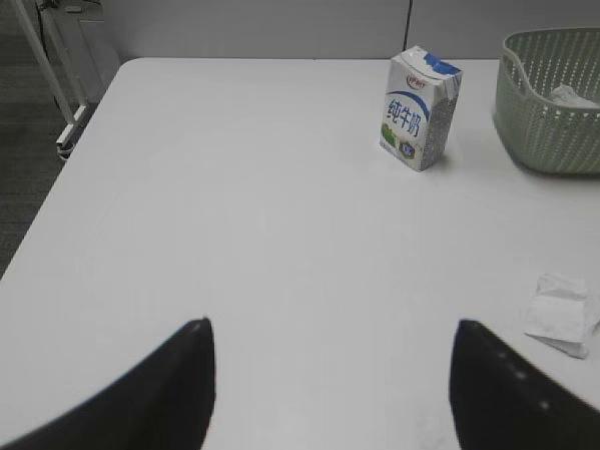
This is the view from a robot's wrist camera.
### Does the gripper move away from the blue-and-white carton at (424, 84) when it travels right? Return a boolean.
False

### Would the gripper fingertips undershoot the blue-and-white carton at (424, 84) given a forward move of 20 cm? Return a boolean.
True

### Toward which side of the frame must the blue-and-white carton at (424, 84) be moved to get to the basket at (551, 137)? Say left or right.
Right

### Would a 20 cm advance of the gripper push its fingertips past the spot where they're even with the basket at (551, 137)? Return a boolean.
False

